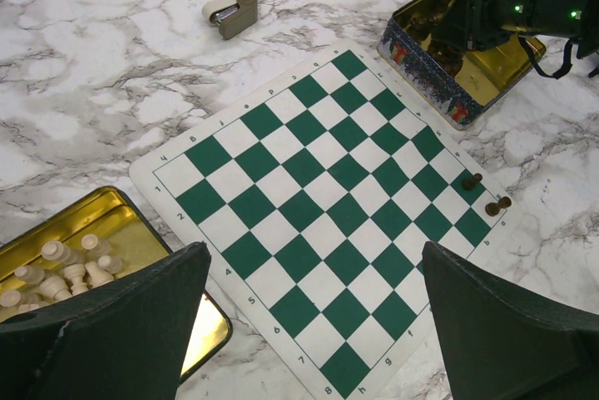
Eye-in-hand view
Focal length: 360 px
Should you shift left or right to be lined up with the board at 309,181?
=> left
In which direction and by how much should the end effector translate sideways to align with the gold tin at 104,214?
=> left by 20.7 centimeters
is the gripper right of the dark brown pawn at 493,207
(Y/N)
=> N
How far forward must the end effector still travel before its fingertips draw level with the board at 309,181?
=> about 19.9 centimeters
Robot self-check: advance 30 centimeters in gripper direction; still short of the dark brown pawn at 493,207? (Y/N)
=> N
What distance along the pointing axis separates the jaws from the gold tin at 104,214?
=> about 13.0 centimeters
